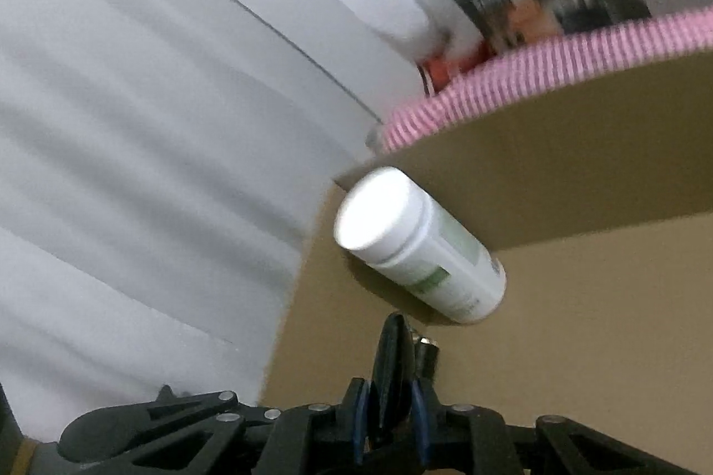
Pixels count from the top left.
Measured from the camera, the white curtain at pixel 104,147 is 79 centimetres away.
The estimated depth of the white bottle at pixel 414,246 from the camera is 22 centimetres.
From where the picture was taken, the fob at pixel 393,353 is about 14 centimetres away.
